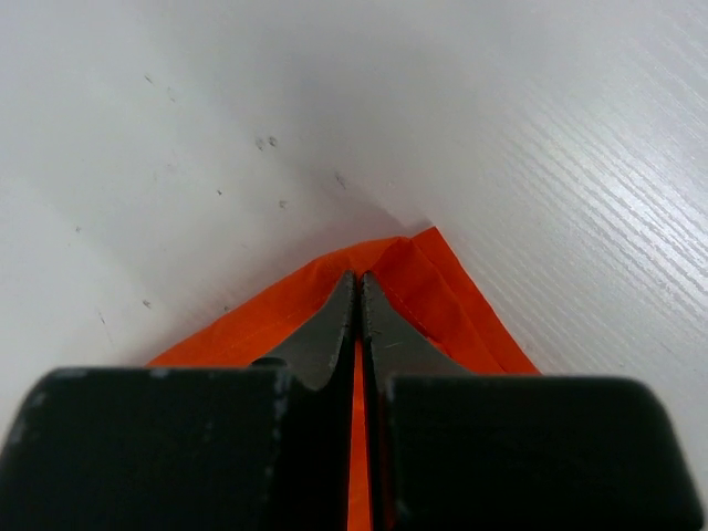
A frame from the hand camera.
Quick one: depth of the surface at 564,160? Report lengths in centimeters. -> 16.4 cm
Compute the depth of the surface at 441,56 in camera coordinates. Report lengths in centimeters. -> 16.8 cm
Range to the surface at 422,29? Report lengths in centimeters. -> 16.9 cm
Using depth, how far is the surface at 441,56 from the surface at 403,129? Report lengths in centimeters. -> 3.1 cm
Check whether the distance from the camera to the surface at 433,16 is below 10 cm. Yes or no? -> No
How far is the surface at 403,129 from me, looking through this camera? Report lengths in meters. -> 0.176 m
